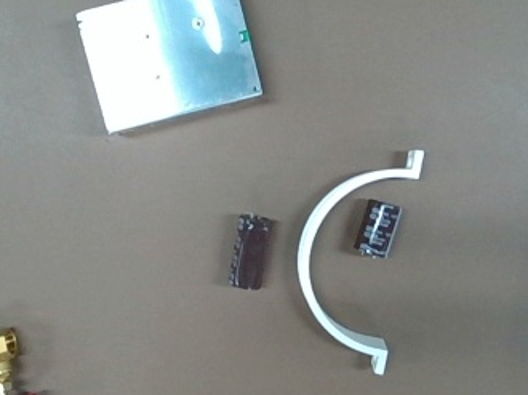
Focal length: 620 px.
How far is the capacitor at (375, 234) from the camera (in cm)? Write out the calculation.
Real span ≈ 4.8 cm
Edge pixels: (370, 256), (385, 202)
Span in pixels = sqrt((385 - 370)^2 + (256 - 202)^2) = 56 px
Distance = focal length * real span / span in pixels = 620 * 4.8 / 56 = 53.1 cm
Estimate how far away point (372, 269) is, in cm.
56.2
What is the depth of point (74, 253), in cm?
54.8
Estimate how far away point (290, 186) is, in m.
0.552
